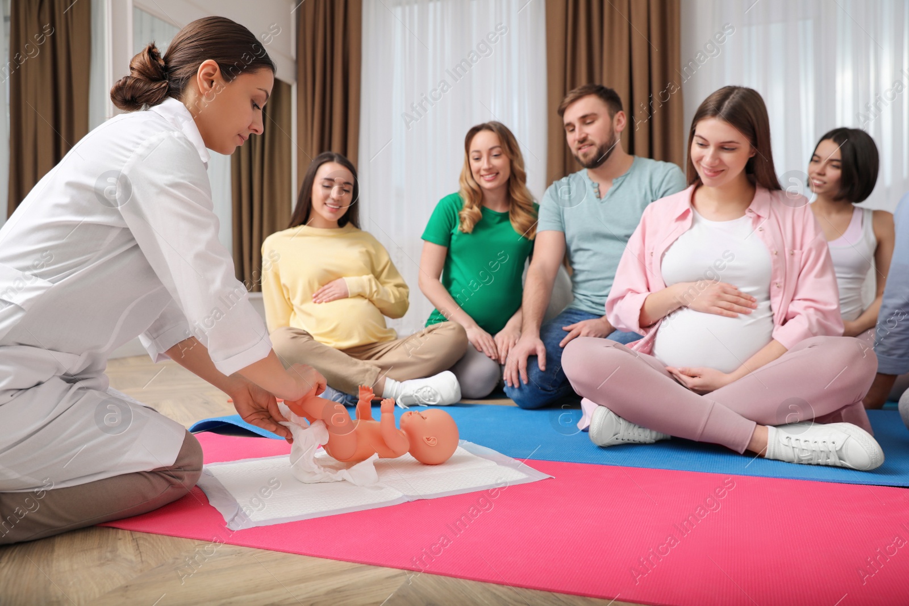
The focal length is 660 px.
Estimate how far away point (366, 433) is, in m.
1.309
